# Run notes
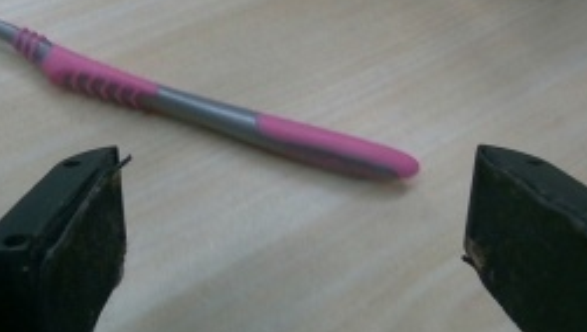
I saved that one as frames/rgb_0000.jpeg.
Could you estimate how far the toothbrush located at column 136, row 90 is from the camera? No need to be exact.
6 inches from the camera.

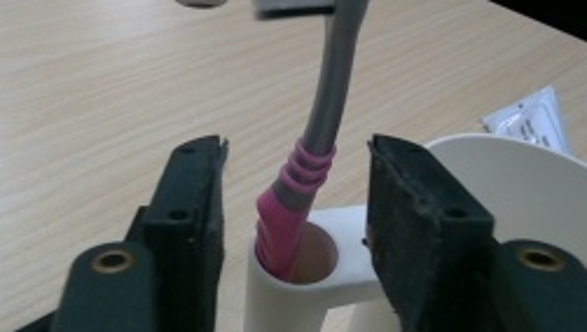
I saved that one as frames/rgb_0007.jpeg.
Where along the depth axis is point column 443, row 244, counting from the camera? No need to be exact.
Maybe 3 inches.

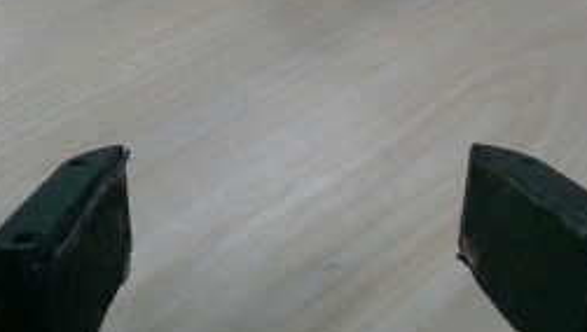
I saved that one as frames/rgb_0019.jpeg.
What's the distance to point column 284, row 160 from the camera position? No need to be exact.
Roughly 6 inches.

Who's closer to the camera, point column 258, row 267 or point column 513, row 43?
Point column 258, row 267, it seems.

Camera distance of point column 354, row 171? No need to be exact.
It's roughly 6 inches from the lens.

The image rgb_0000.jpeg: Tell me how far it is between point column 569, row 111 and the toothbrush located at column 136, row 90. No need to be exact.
approx 6 inches

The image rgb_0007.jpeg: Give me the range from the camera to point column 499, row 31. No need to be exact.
19 inches or so.

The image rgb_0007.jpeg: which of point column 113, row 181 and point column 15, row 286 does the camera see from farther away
Probably point column 113, row 181.

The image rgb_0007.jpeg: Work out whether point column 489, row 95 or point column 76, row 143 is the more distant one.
Point column 489, row 95 is further.

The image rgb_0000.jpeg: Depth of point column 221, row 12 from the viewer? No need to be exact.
Depth: 7 inches.

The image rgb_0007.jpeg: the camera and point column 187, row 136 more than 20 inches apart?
no

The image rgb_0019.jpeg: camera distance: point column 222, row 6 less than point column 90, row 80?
no

